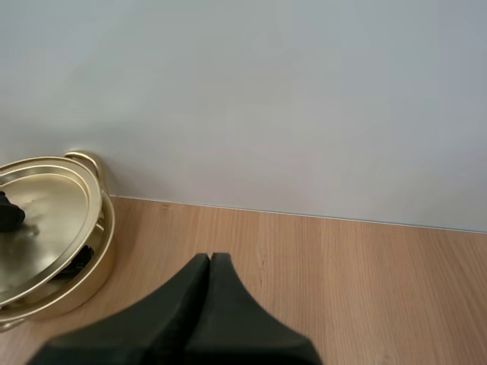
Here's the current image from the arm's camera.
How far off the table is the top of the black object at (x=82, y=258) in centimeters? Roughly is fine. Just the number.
7
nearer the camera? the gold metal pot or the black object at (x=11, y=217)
black object
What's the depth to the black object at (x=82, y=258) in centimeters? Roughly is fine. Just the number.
29
